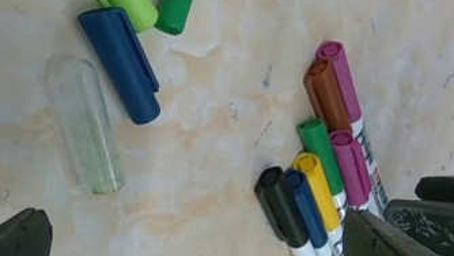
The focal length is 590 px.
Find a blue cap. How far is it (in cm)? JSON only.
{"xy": [106, 25], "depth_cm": 18.2}
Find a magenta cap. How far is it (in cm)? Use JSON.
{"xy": [330, 49], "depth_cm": 27.5}
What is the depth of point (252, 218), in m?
0.258
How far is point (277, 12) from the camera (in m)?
0.255
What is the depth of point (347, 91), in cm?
28.0
